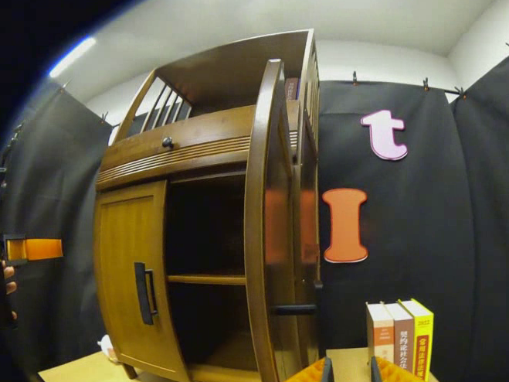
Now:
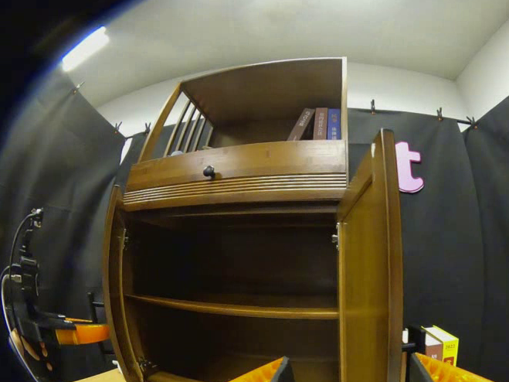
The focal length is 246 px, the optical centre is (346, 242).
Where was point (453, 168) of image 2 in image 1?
[440, 137]
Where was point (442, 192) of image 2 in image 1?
[428, 161]
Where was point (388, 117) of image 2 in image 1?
[369, 88]
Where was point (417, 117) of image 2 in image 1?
[401, 87]
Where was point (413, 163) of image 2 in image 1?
[396, 131]
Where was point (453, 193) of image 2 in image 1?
[440, 162]
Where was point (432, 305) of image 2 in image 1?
[419, 279]
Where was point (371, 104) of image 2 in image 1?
[353, 76]
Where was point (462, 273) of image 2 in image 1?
[450, 246]
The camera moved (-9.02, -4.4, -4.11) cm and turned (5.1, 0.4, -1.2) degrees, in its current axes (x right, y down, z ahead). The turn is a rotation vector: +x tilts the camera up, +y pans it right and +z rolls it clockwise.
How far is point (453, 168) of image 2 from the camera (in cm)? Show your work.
Match in image 1: (440, 137)
Lens distortion: too large to triangulate
Depth by eye: about 113.8 cm
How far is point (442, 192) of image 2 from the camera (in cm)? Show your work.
Match in image 1: (428, 161)
Lens distortion: too large to triangulate
Depth by eye: about 110.6 cm
